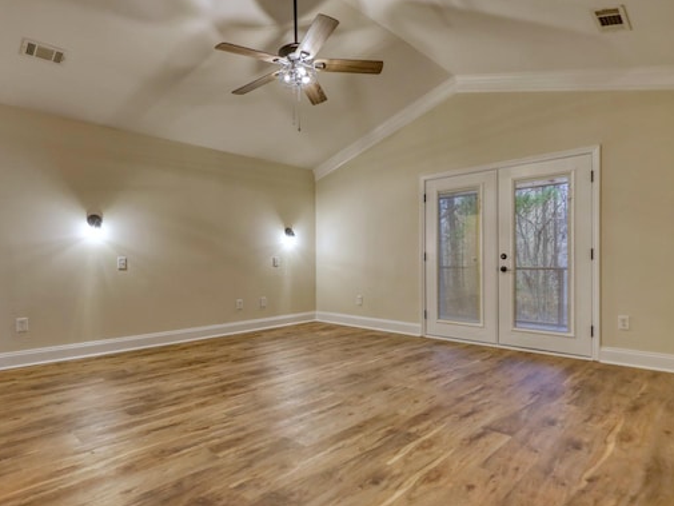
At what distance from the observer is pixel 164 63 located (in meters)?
3.76

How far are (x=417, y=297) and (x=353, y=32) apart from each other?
320 cm

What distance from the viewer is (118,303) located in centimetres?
452

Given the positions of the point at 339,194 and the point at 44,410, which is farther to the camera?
the point at 339,194

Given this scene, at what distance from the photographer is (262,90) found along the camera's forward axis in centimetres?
448

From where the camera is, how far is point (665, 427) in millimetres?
2561

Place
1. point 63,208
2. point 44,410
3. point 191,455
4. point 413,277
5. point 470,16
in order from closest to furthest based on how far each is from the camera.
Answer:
1. point 191,455
2. point 44,410
3. point 470,16
4. point 63,208
5. point 413,277

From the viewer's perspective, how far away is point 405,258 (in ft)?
18.3

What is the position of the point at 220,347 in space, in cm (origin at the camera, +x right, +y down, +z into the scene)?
(-139, 113, 474)

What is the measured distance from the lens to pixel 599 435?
2.43 m

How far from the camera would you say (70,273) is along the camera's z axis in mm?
4156

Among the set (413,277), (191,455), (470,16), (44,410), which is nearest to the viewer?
(191,455)

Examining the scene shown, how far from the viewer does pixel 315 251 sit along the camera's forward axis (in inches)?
264

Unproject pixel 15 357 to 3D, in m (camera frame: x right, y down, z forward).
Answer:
(-3.13, 1.01, 3.79)

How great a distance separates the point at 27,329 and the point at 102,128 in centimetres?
225

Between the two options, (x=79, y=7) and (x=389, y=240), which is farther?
(x=389, y=240)

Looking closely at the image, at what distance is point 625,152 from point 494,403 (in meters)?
2.78

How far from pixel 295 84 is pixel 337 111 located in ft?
5.83

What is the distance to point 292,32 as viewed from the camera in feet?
12.3

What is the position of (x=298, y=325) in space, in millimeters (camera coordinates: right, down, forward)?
(-612, 1125, 6270)

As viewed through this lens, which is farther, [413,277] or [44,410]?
[413,277]

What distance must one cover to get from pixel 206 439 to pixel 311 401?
2.83 feet

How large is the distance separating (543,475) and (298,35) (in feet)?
12.7
